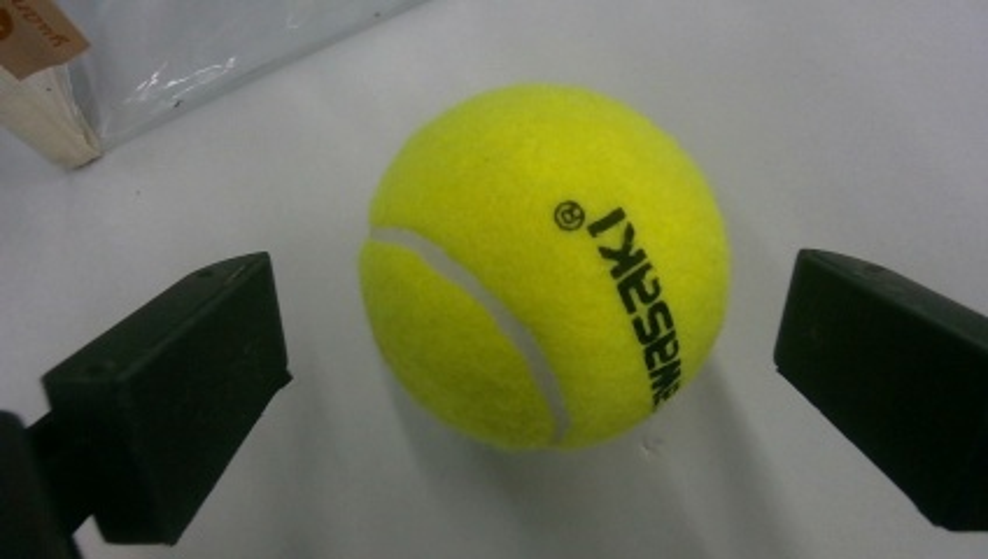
width of the tennis ball at 541,266: 60 mm.
depth of the tennis ball at 541,266: 70 mm.
